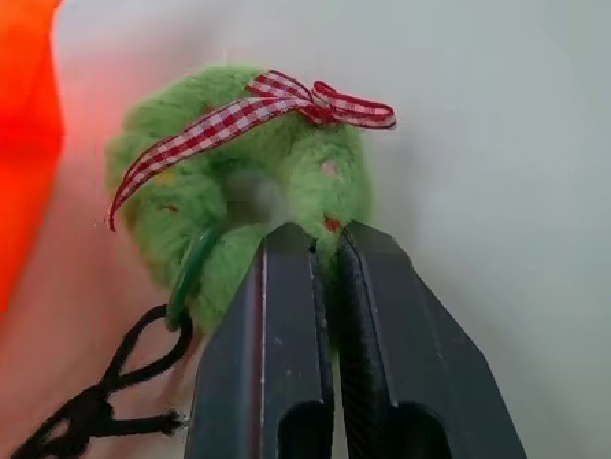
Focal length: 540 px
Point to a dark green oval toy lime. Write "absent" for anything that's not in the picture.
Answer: absent
does the spot at column 133, row 221 exceed 8 centimeters in distance from the camera
Answer: yes
If you measured straight from the spot at column 262, row 78 to the spot at column 288, row 263 with a ruler, what would you get?
Answer: ~5.4 centimeters
